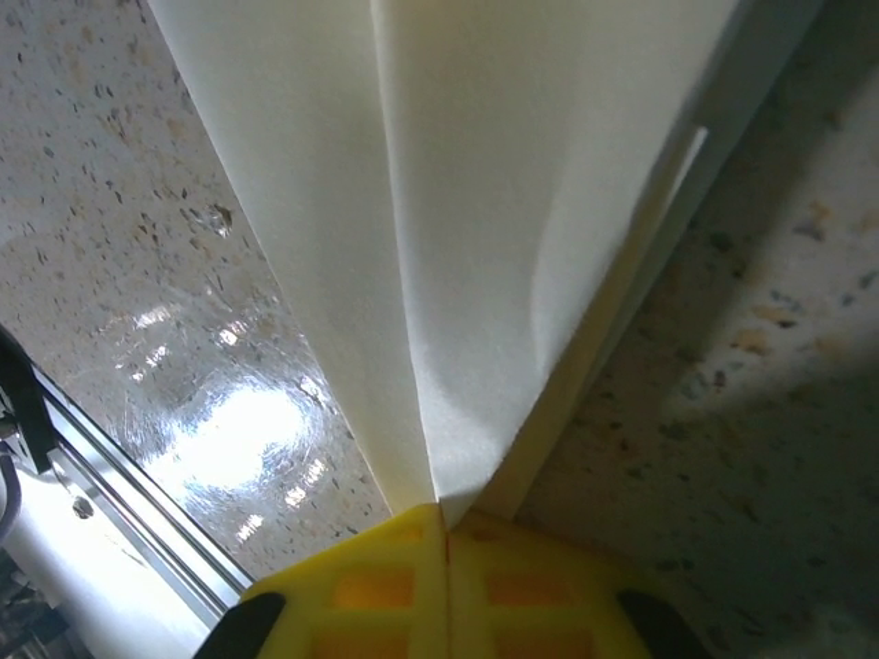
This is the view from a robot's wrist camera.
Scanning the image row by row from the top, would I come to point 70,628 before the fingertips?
No.
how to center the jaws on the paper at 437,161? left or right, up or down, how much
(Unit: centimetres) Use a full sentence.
In the wrist camera view, aligning the jaws with the paper at 437,161 takes a move of 0.2 cm left and 6.3 cm up.
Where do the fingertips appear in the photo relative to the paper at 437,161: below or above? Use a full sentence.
The fingertips appear below the paper at 437,161 in the photo.
